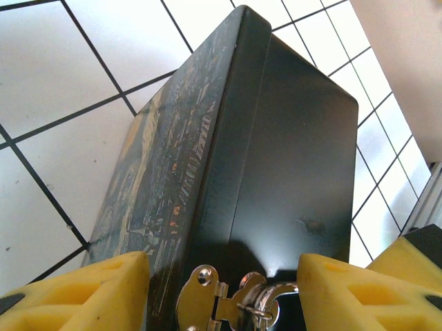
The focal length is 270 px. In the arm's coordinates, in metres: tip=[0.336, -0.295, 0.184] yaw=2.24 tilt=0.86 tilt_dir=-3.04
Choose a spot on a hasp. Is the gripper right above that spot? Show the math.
Hasp: pixel (208, 303)
Going straight down, the gripper lands at: (223, 266)
Gap right in the image ≈ -0.009 m
Gap up in the image ≈ -0.010 m
Image right, in the arm's axes = (cos(yaw), sin(yaw)) = (cos(2.24), sin(2.24)) = (-0.620, 0.784)
Image up, in the arm's axes = (-sin(yaw), cos(yaw)) = (-0.784, -0.620)
Move = gap right · image right + gap up · image up = -0.009 · (-0.620, 0.784) + (-0.010) · (-0.784, -0.620) = (0.013, -0.001) m
New position = tip + move = (0.336, -0.295) + (0.013, -0.001) = (0.349, -0.296) m
Distance to move = √(0.013² + (-0.001)²) = 0.013 m
Lined up (within 0.02 m)? 0.013 < 0.02, so yes
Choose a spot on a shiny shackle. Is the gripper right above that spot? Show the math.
Shiny shackle: pixel (271, 296)
Going straight down, the gripper lands at: (223, 266)
Gap right in the image ≈ 0.013 m
Gap up in the image ≈ -0.010 m
Image right, in the arm's axes = (cos(yaw), sin(yaw)) = (cos(2.24), sin(2.24)) = (-0.620, 0.784)
Image up, in the arm's axes = (-sin(yaw), cos(yaw)) = (-0.784, -0.620)
Move = gap right · image right + gap up · image up = 0.013 · (-0.620, 0.784) + (-0.010) · (-0.784, -0.620) = (0.000, 0.016) m
New position = tip + move = (0.336, -0.295) + (0.000, 0.016) = (0.336, -0.279) m
Distance to move = √(0.000² + 0.016²) = 0.016 m
Lined up (within 0.02 m)? 0.016 < 0.02, so yes
